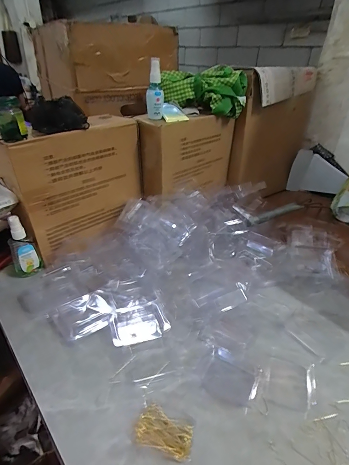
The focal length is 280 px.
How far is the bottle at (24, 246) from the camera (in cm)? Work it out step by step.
Edge pixels: (11, 215), (31, 274)
True size: about 12.6 cm
Size in pixels = sqrt((31 - 11)^2 + (274 - 215)^2) = 62 px
Distance = focal length * true size / size in pixels = 280 * 12.6 / 62 = 56.9 cm
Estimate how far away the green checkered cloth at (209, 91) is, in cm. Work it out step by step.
Edge pixels: (161, 82), (246, 94)
True size: about 22.4 cm
Size in pixels = sqrt((246 - 161)^2 + (94 - 82)^2) = 86 px
Distance = focal length * true size / size in pixels = 280 * 22.4 / 86 = 72.9 cm
